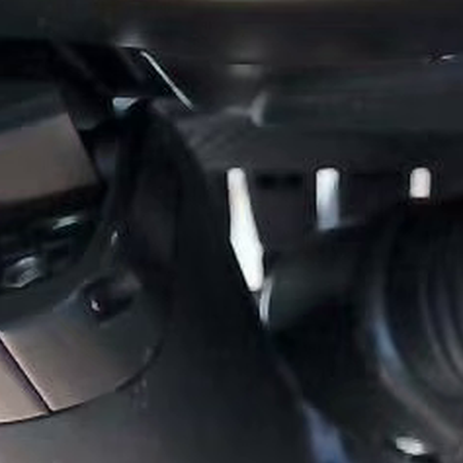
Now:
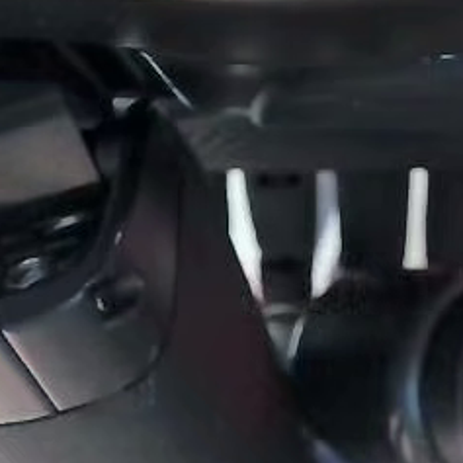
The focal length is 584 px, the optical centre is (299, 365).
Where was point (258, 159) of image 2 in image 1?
on the gripper
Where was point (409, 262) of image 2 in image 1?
hidden
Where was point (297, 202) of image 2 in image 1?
on the gripper
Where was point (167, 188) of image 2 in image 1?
on the gripper
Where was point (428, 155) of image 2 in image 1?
on the gripper
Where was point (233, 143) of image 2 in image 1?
on the gripper
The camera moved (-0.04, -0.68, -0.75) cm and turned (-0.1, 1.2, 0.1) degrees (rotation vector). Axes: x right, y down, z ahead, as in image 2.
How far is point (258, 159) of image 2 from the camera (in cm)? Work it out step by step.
Match in image 1: it moves with the camera, so can't triangulate
Estimated depth ≈ 8.1 cm
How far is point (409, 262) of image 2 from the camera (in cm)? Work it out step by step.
Match in image 1: hidden, so can't triangulate
Estimated depth ≈ 12.0 cm
